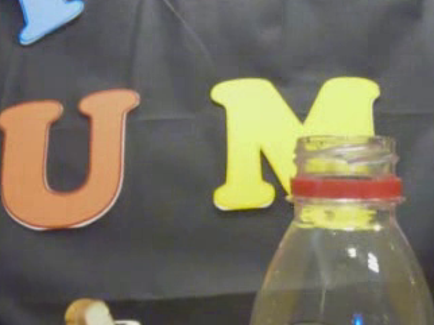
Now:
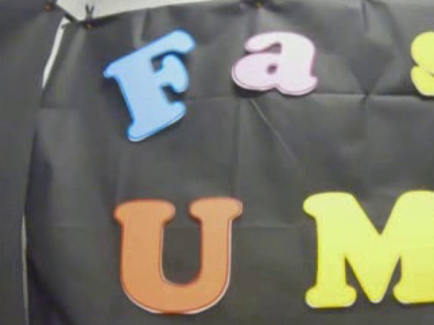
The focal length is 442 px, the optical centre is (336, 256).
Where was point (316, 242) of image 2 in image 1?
[225, 133]
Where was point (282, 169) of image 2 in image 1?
[188, 58]
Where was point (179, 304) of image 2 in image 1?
[65, 216]
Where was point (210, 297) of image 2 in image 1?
[101, 205]
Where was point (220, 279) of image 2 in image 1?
[111, 183]
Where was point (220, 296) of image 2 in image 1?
[112, 202]
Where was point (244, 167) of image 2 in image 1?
[144, 58]
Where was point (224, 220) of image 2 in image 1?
[117, 114]
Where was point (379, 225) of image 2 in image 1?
[301, 113]
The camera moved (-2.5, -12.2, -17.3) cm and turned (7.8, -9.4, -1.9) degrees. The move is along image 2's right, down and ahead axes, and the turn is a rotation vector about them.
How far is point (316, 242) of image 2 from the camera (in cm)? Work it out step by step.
Same point in image 1: (225, 133)
Lens distortion: too large to triangulate
Depth by eye: about 103.0 cm
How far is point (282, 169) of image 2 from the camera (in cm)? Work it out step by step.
Same point in image 1: (188, 58)
Lens distortion: too large to triangulate
Depth by eye: about 107.5 cm
